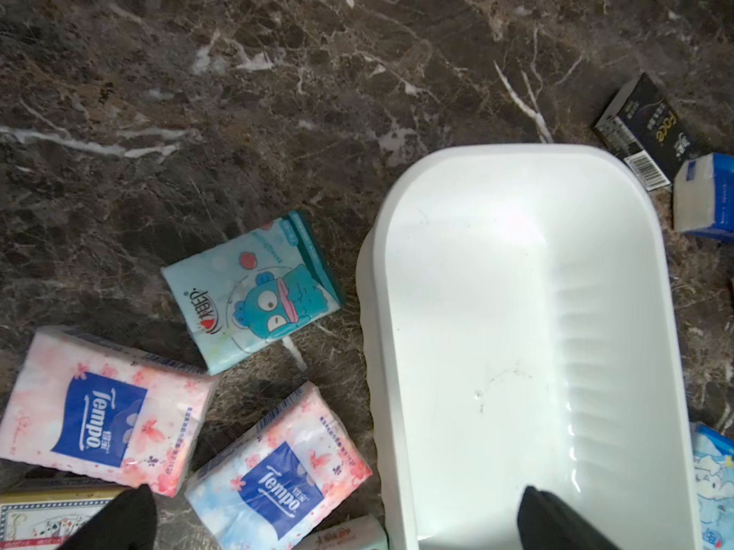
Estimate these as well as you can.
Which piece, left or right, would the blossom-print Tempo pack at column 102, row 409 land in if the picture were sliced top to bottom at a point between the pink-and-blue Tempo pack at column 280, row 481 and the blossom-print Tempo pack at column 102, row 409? Left
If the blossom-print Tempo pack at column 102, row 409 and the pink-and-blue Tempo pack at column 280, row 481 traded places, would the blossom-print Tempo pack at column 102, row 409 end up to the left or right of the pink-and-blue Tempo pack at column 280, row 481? Right
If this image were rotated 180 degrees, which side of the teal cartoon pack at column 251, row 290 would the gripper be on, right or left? Left
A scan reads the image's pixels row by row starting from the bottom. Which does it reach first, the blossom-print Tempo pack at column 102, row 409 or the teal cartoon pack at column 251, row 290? The blossom-print Tempo pack
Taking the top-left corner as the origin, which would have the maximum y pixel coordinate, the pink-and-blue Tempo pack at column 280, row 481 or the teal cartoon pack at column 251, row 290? The pink-and-blue Tempo pack
